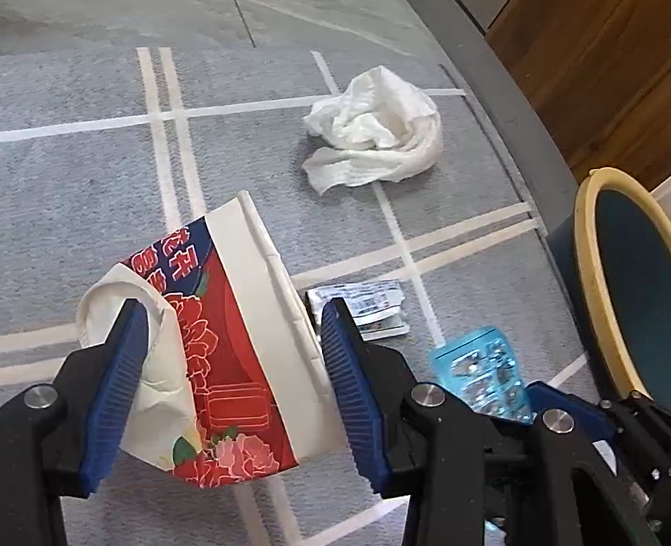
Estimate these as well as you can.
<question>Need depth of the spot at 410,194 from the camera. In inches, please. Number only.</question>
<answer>11.3</answer>
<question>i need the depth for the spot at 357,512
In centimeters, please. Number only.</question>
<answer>19.5</answer>
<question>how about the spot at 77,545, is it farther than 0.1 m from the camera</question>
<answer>yes</answer>
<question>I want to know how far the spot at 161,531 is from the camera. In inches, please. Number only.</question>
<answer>6.2</answer>
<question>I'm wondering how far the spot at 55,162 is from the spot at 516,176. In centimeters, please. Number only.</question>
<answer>33.3</answer>
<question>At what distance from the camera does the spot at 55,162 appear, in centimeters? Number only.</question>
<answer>19.4</answer>
